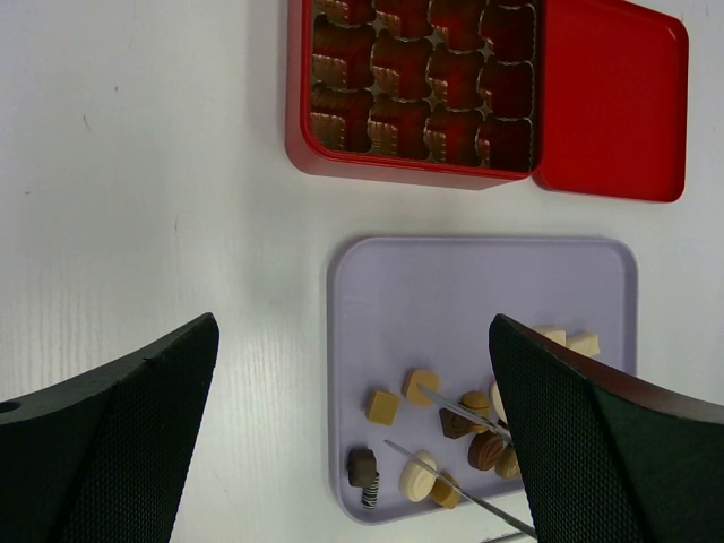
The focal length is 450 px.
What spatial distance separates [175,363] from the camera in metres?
0.115

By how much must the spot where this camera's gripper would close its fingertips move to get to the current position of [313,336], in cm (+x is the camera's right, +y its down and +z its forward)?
(-3.3, 2.8, 18.1)

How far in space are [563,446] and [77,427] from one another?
9.7 cm

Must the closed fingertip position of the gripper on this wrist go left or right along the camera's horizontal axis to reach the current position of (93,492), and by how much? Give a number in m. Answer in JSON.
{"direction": "left", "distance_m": 0.045}

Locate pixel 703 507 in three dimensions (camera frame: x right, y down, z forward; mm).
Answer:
(48, 33, 62)

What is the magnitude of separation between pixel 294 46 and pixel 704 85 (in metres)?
0.452

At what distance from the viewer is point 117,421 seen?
0.286 feet

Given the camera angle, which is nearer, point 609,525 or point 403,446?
point 609,525

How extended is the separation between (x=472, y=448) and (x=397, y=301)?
0.144 m

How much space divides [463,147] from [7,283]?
0.327 m

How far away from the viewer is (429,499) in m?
0.360

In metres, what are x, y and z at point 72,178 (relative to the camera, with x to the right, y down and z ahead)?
(-0.181, -0.060, 0.274)

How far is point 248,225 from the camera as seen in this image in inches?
12.26

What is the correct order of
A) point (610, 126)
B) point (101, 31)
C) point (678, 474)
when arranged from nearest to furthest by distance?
point (678, 474)
point (101, 31)
point (610, 126)

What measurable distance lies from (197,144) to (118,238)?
80mm

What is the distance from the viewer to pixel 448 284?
0.367 meters

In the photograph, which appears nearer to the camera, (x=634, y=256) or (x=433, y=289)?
(x=433, y=289)

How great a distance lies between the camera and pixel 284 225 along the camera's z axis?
320 mm

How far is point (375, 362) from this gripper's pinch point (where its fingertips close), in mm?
203

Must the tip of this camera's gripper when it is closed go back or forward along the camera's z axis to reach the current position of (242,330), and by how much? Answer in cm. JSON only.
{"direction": "forward", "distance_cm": 16.3}

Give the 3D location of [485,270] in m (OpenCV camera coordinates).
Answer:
(0.105, -0.003, 0.379)

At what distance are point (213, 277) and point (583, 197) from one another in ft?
1.111

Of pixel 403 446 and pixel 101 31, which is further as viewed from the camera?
pixel 403 446

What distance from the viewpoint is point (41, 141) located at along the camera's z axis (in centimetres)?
26.7

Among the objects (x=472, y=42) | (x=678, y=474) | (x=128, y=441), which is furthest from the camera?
(x=472, y=42)

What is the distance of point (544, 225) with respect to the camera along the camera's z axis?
1.318 ft

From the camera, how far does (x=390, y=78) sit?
1.104 feet
